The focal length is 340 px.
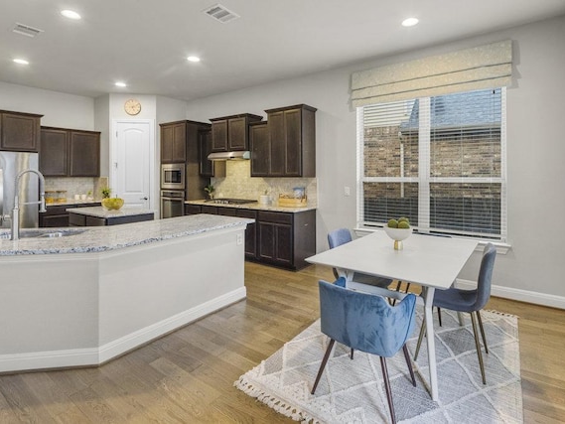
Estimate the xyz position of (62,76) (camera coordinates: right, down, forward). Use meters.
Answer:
(-3.44, -2.11, 5.30)

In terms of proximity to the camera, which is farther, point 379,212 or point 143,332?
point 379,212

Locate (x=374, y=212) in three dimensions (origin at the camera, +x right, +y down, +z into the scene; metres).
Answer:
(1.28, 0.01, 4.69)

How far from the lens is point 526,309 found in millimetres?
3408

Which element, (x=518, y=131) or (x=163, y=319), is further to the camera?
(x=518, y=131)

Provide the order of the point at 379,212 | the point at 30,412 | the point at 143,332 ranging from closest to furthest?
the point at 30,412
the point at 143,332
the point at 379,212

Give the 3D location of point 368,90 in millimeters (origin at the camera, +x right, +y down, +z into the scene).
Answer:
(1152, -1614, 4503)

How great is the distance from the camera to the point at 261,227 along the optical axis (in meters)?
5.04

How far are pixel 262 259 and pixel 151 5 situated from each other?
11.2ft

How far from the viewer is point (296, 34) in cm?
373

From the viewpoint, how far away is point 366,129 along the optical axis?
4.66 meters

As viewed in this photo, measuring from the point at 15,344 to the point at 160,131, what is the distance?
478 centimetres

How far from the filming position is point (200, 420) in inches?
72.8

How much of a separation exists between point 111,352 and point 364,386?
70.1 inches

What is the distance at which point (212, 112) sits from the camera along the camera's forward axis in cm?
645

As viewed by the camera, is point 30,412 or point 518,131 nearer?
point 30,412

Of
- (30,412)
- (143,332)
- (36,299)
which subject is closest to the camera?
(30,412)

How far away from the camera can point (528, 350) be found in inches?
101

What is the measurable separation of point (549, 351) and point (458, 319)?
65 cm

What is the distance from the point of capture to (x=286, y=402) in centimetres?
198

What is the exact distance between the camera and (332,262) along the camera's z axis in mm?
2241

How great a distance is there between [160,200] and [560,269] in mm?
6061

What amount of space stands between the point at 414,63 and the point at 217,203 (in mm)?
3519
